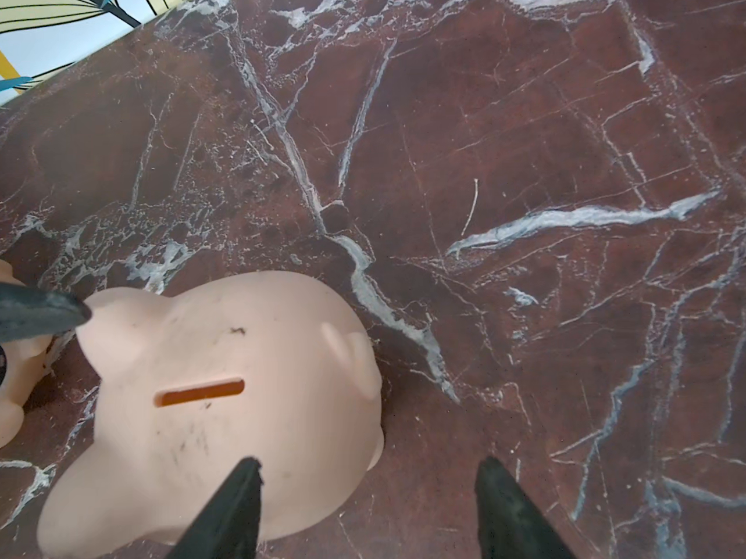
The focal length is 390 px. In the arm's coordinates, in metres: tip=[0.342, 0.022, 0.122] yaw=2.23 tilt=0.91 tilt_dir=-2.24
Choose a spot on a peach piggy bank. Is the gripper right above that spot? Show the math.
Peach piggy bank: pixel (236, 369)
Where the gripper would land: (433, 459)
Offset right in the picture ≈ -0.045 m
Offset up in the picture ≈ 0.026 m
Picture right, in the arm's axes = (cos(yaw), sin(yaw)) = (cos(2.23), sin(2.23)) = (-0.612, 0.790)
Picture up, in the arm's axes = (-sin(yaw), cos(yaw)) = (-0.790, -0.612)
Move = offset right · picture right + offset up · picture up = -0.045 · (-0.612, 0.790) + 0.026 · (-0.790, -0.612) = (0.007, -0.051) m
Target = tip + move = (0.342, 0.022) + (0.007, -0.051) = (0.349, -0.029) m
Length of the move = √(0.007² + (-0.051)²) = 0.051 m
Lined up (within 0.02 m)? 0.051 ≥ 0.02, so no
